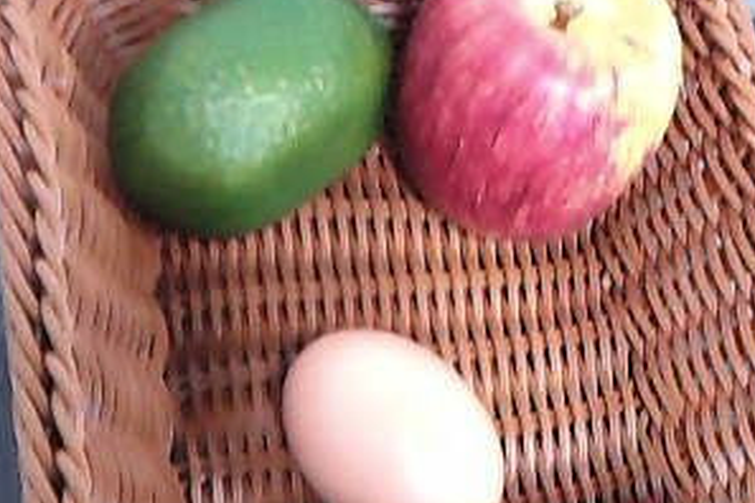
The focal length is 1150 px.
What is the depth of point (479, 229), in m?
0.311
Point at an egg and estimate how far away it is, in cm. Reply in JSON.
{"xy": [390, 435], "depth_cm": 26.2}
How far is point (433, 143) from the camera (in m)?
0.293
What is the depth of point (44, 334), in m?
0.242
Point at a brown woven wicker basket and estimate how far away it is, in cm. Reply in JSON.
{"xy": [667, 359], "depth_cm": 31.7}
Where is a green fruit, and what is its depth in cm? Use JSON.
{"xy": [250, 105], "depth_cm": 27.0}
